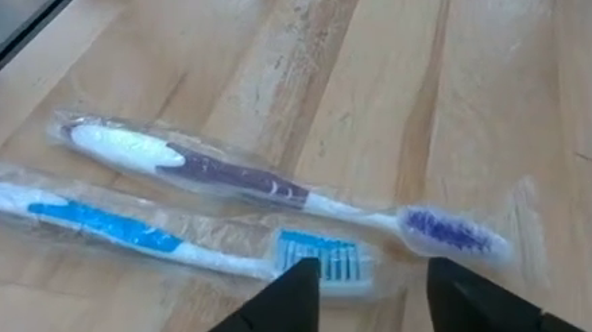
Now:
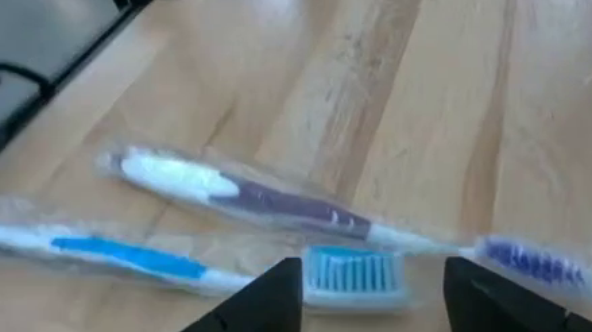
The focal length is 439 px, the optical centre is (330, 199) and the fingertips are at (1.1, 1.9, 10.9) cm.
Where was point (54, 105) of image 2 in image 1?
out of view
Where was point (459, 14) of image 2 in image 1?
out of view
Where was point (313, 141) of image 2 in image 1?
[261, 108]
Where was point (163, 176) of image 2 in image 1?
[112, 146]
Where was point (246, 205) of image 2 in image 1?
[191, 175]
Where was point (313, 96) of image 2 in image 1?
[262, 65]
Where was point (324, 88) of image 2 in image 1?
[273, 57]
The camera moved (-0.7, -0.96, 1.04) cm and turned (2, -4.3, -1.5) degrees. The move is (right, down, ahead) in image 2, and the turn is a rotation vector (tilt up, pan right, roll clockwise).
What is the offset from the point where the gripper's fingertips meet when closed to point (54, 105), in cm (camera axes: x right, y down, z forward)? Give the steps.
In image 1: out of view, so can't triangulate
Depth ≈ 23.4 cm
Right of the camera ≈ -14.9 cm
Down from the camera ≈ -5.0 cm
Offset = (right, down, depth) - fingertips = (-14.9, -5.0, 23.4) - (1.1, 1.9, 10.9) = (-16.0, -6.9, 12.5) cm
Between the fingers? no
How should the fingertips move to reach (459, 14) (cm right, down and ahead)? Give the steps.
In image 1: out of view, so can't triangulate
Depth ≈ 21.9 cm
Right of the camera = (x - centre x) · depth / focal length = (459 - 330) · 21.9 / 439 = 6.4 cm
Down from the camera = (y - centre y) · depth / focal length = (14 - 199) · 21.9 / 439 = -9.2 cm
Offset = (right, down, depth) - fingertips = (6.4, -9.2, 21.9) - (1.1, 1.9, 10.9) = (5.3, -11.1, 11.0) cm
Between the fingers? no
